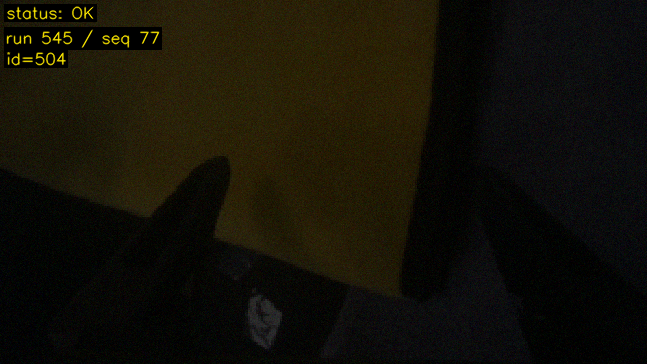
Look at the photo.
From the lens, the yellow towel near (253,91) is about 15.3 cm away.
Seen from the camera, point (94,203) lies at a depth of 20.9 cm.
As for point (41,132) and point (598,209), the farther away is point (41,132).
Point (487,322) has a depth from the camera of 13.0 cm.
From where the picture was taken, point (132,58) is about 17.4 cm away.
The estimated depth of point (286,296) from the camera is 16.5 cm.
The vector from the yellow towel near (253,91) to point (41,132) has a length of 14.0 cm.
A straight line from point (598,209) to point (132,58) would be 22.1 cm long.
